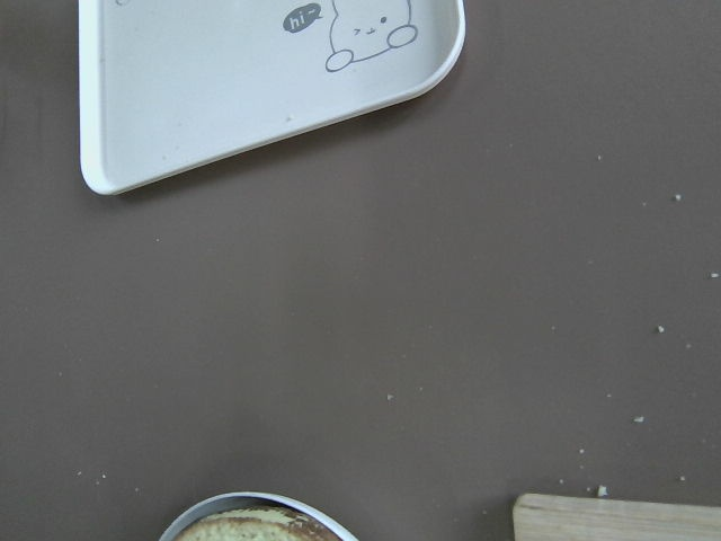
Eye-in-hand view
i need the depth for the surface at [612, 152]
I need it in meters. 0.24 m or so.
Based on this photo, what's the distance between the surface at [461, 437] and the surface at [612, 152]? I need it in meters. Roughly 0.16 m in a straight line.
Estimate the distance between the camera and the surface at [14, 44]. I need it in meters. Somewhere near 0.49 m.
